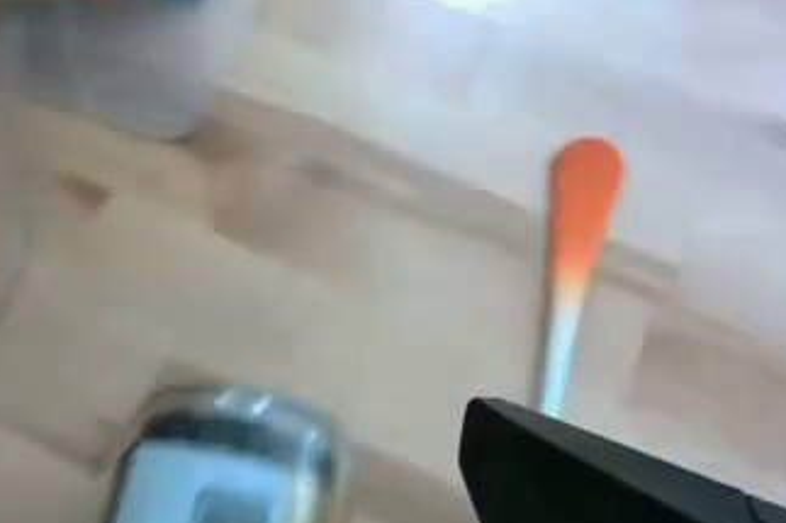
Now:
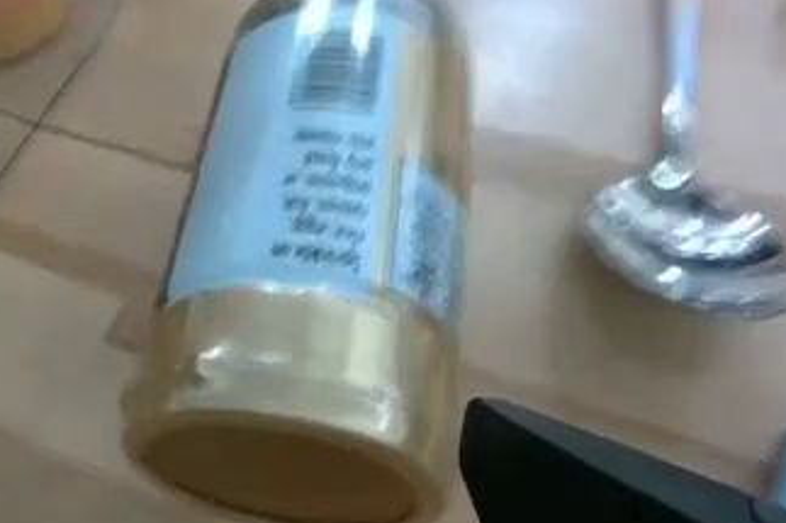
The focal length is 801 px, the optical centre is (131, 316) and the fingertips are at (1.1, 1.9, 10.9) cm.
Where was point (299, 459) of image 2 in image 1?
out of view
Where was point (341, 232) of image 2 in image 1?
out of view
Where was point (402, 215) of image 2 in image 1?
out of view
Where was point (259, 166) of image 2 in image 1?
out of view
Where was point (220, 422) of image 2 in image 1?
out of view
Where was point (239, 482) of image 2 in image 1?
out of view
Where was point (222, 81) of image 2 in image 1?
[115, 506]
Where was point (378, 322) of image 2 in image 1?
out of view
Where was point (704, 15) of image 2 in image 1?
[579, 341]
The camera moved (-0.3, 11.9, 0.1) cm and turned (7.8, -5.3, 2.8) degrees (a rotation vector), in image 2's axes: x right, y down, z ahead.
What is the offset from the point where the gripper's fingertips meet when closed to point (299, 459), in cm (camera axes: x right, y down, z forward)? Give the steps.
Match in image 1: out of view, so can't triangulate
Estimated depth ≈ 13.4 cm
Right of the camera = (x - centre x) · depth / focal length = (299 - 131) · 13.4 / 801 = 2.8 cm
Down from the camera = (y - centre y) · depth / focal length = (459 - 316) · 13.4 / 801 = 2.4 cm
From the fingertips = (right, down, depth) - fingertips = (2.8, 2.4, 13.4) - (1.1, 1.9, 10.9) = (1.7, 0.5, 2.5) cm
Would the fingertips close on that exact spot? no
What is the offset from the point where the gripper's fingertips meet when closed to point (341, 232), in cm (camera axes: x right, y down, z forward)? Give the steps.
Match in image 1: out of view, so can't triangulate
Estimated depth ≈ 13.8 cm
Right of the camera = (x - centre x) · depth / focal length = (341 - 131) · 13.8 / 801 = 3.6 cm
Down from the camera = (y - centre y) · depth / focal length = (232 - 316) · 13.8 / 801 = -1.4 cm
From the fingertips = (right, down, depth) - fingertips = (3.6, -1.4, 13.8) - (1.1, 1.9, 10.9) = (2.5, -3.3, 2.9) cm
Would the fingertips close on that exact spot? no
